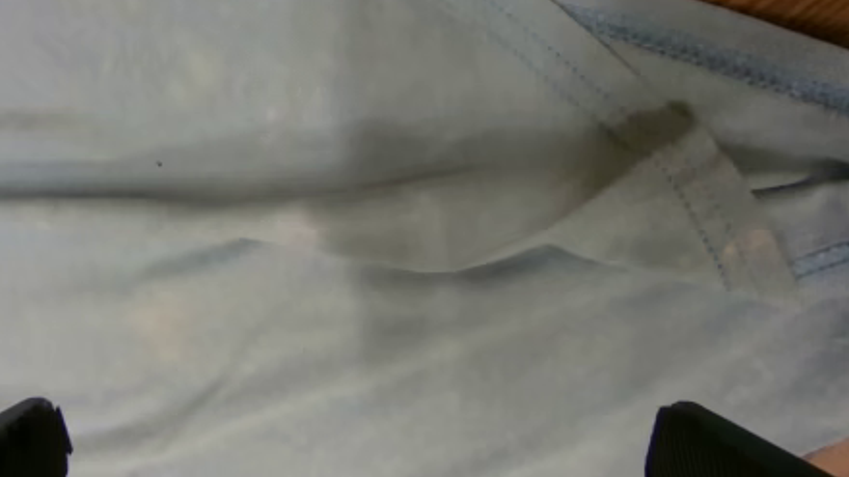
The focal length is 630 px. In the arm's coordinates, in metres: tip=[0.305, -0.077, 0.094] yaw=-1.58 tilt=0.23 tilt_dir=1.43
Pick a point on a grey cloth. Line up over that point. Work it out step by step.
Grey cloth: pixel (253, 170)
Going straight down, the gripper lands at: (435, 196)
Error right in the picture: about -0.058 m
Error up in the picture: about 0.001 m
Picture right, in the arm's axes = (cos(yaw), sin(yaw)) = (cos(-1.58), sin(-1.58)) = (-0.009, -1.000)
Picture up, in the arm's axes = (-sin(yaw), cos(yaw)) = (1.000, -0.009)
Move = error right * picture right + error up * picture up = -0.058 * (-0.009, -1.000) + 0.001 * (1.000, -0.009) = (0.002, 0.058) m
Goal = tip + move = (0.305, -0.077) + (0.002, 0.058) = (0.307, -0.019) m
Distance to move = sqrt(0.002^2 + 0.058^2) = 0.058 m
Lined up before moving (within 0.02 m)? 0.058 >= 0.02, so no
